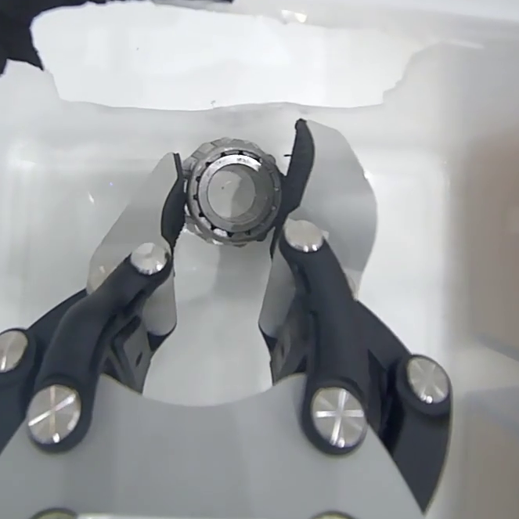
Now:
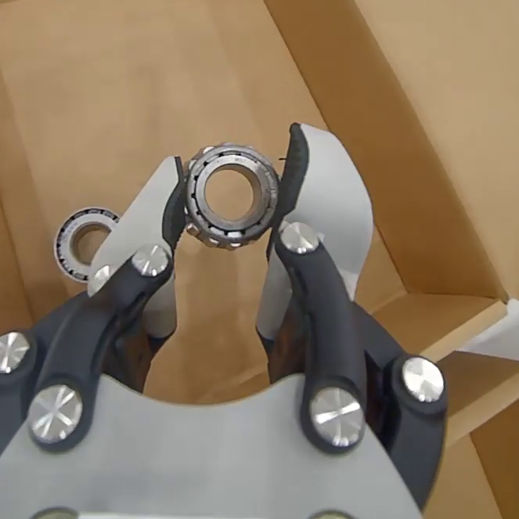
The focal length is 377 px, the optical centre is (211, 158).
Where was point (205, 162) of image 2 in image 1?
moved
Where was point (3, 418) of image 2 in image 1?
on the gripper
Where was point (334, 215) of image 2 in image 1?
moved
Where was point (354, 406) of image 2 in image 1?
on the gripper
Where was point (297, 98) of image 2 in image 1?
out of view
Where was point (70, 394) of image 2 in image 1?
on the gripper
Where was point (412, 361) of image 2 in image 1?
on the gripper
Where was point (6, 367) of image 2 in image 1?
on the gripper
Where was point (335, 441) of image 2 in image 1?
on the gripper
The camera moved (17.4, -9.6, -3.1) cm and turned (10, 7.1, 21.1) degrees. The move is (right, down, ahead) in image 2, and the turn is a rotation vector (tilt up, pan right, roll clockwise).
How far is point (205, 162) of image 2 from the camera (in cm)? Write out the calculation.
Match in image 1: it moved, so can't triangulate
Depth: about 12.1 cm
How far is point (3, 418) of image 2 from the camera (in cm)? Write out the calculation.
Match in image 1: it moves with the camera, so can't triangulate
Depth: about 6.3 cm
